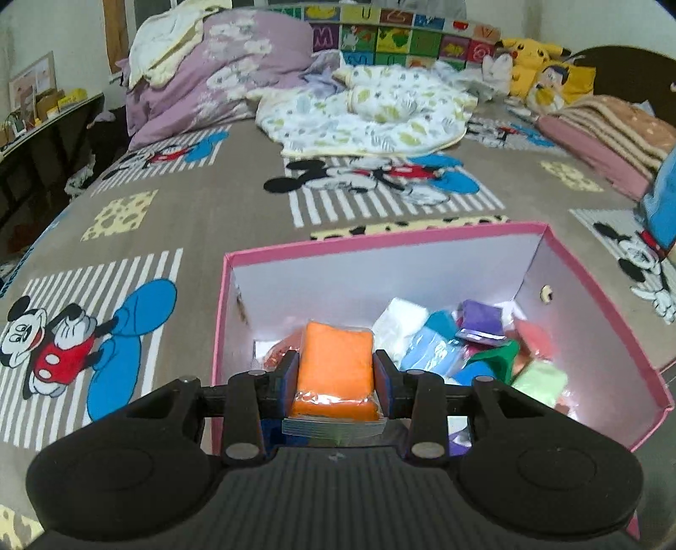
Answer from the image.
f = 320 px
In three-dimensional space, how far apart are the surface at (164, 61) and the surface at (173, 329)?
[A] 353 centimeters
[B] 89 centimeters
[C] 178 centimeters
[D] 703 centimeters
[B] 89 centimeters
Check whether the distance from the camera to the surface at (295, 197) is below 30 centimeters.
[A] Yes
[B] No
[B] No
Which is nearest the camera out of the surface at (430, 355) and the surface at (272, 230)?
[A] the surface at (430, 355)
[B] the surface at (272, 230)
[A] the surface at (430, 355)
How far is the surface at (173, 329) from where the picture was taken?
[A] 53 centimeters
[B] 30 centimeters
[B] 30 centimeters
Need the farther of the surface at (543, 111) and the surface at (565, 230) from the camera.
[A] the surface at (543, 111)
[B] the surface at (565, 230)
[A] the surface at (543, 111)
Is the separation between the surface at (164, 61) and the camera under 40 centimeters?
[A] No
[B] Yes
[A] No
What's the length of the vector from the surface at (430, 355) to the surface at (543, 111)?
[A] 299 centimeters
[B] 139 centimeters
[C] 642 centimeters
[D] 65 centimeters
[B] 139 centimeters
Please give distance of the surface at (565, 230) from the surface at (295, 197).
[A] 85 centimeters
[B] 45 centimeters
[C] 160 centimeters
[B] 45 centimeters
